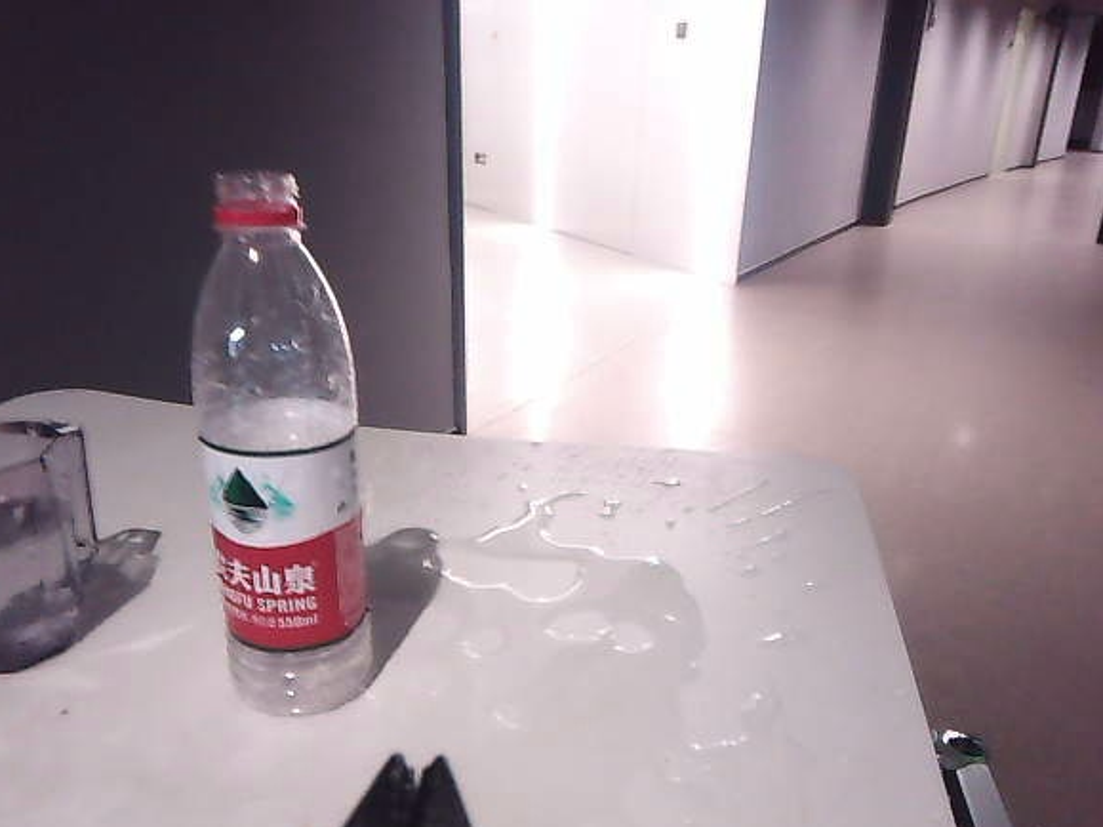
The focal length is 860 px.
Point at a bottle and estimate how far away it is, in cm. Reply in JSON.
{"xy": [275, 391], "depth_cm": 32.8}
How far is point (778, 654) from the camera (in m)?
0.435
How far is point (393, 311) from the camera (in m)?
2.523
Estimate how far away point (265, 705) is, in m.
0.387
